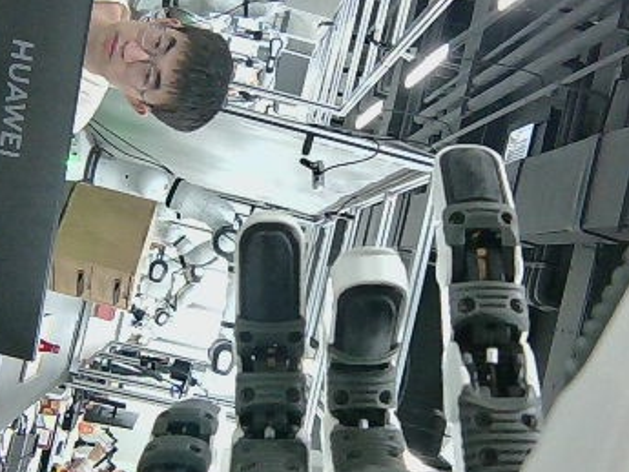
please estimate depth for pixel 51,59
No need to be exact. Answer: Approx. 74 centimeters.
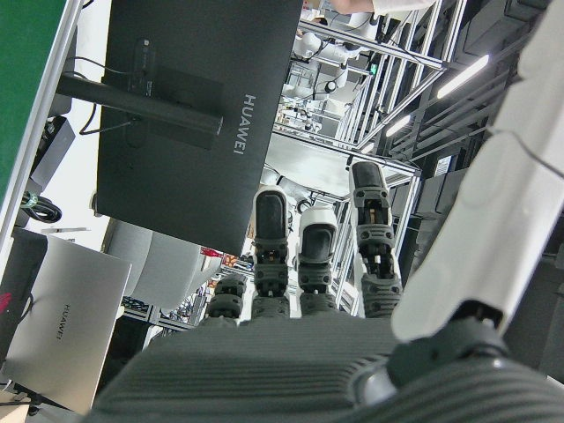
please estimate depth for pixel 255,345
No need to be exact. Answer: Approx. 11 centimeters.
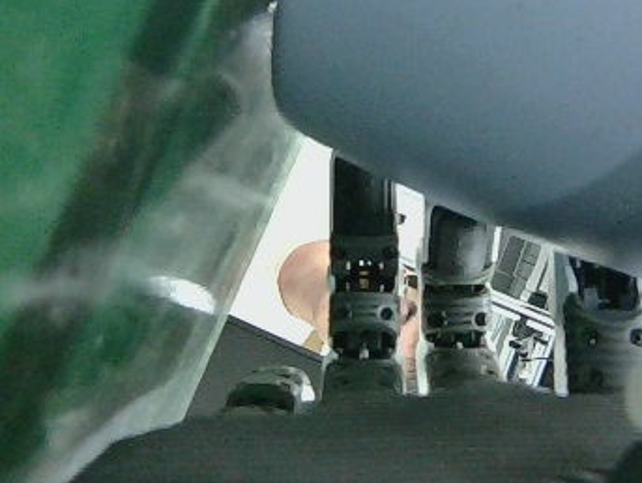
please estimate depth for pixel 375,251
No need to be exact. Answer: Approx. 21 centimeters.
